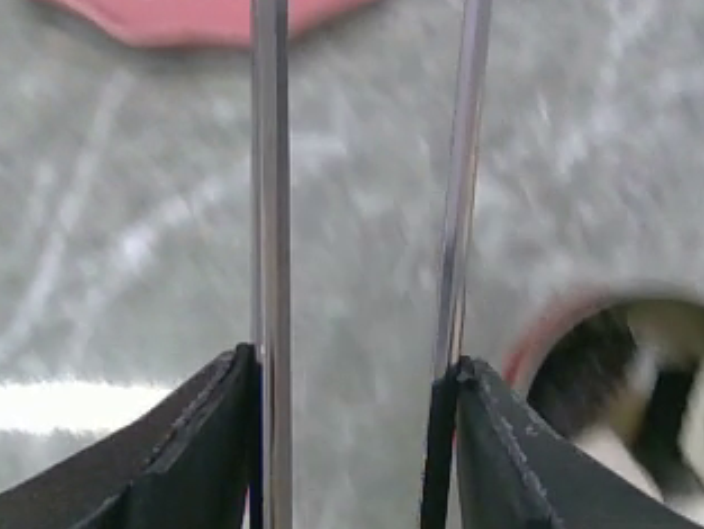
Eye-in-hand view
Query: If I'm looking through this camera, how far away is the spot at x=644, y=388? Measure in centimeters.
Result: 30.4 cm
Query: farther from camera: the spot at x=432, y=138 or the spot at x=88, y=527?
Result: the spot at x=432, y=138
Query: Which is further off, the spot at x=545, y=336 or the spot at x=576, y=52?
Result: the spot at x=576, y=52
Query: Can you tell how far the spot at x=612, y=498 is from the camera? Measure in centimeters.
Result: 8.5 cm
